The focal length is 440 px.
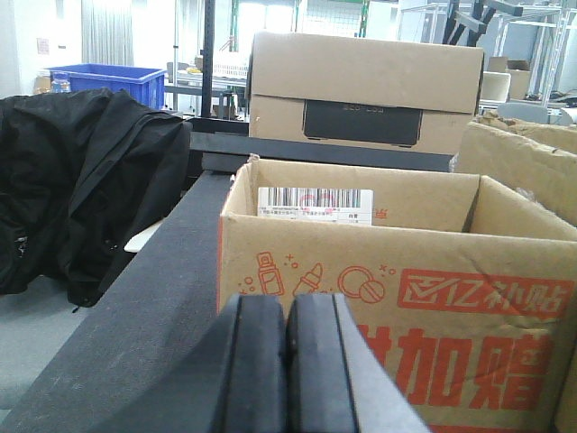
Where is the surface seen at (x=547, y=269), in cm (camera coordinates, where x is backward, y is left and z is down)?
(-23.7, -14.2, 3.8)

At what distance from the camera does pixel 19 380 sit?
80.5 cm

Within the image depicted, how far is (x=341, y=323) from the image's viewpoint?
89 millimetres

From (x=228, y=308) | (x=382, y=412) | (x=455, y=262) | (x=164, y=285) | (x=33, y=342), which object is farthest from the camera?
(x=33, y=342)

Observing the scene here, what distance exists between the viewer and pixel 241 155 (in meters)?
0.965

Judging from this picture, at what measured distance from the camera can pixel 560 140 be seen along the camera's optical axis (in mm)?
445

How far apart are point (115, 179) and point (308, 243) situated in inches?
35.12

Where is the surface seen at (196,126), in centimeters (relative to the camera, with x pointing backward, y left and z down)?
(-96.1, 17.7, -15.1)

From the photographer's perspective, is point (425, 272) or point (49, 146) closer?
point (425, 272)

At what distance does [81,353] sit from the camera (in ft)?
1.228

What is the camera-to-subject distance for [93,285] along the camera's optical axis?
105.2cm

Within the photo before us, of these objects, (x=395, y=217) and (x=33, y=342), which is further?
(x=33, y=342)

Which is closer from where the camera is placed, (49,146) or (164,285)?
(164,285)

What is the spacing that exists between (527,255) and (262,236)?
0.139 metres

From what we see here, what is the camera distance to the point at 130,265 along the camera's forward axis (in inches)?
20.89

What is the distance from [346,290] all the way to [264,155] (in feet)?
2.396

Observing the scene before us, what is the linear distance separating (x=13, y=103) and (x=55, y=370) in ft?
2.820

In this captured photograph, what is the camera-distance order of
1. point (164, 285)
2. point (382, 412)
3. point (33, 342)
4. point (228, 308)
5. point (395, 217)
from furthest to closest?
point (33, 342)
point (164, 285)
point (395, 217)
point (228, 308)
point (382, 412)

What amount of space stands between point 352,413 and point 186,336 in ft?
1.181

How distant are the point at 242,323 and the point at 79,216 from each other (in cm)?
102.9

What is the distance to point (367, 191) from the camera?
38.2 cm

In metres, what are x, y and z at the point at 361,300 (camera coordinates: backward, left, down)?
(-0.244, -0.046, 0.057)

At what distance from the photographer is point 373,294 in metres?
0.243
